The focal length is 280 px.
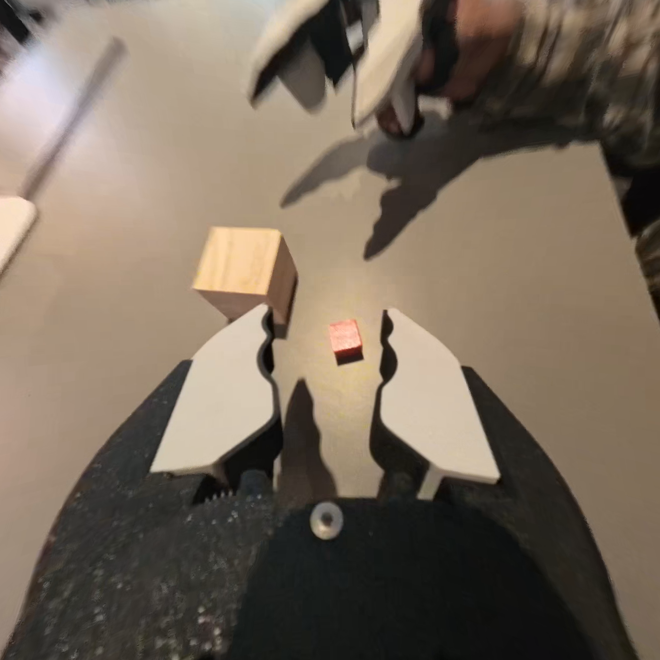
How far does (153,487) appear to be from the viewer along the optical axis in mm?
57

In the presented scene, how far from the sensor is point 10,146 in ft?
1.158

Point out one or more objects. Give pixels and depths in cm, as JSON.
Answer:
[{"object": "tiny red cube", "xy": [344, 337], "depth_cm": 19.2}, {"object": "biggest plain wooden cube", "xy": [246, 271], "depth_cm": 18.4}]

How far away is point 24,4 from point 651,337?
14.624ft

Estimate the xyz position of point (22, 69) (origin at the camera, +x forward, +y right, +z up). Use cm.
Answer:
(42.1, -46.8, 39.6)

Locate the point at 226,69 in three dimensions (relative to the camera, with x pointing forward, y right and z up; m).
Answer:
(0.362, -0.136, 0.340)

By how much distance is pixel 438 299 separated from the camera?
21.7cm

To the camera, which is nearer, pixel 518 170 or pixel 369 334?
pixel 369 334

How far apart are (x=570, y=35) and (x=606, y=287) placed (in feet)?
0.609

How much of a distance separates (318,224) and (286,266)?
7.0 cm

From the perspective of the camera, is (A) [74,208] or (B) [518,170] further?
(A) [74,208]

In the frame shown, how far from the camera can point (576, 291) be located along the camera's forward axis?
20.7cm

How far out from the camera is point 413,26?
0.143 meters

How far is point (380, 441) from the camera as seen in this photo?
0.246 feet

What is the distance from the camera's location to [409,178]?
0.264 metres

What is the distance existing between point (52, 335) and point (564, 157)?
0.486m

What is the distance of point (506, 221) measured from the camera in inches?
9.26

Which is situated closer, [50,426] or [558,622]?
[558,622]
